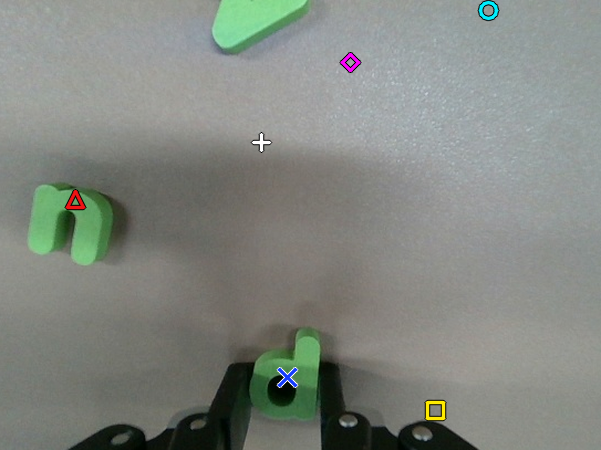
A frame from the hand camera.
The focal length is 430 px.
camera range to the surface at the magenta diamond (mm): 136
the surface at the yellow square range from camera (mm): 154
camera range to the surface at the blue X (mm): 152
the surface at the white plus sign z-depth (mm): 141
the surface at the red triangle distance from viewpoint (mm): 139
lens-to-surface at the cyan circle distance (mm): 132
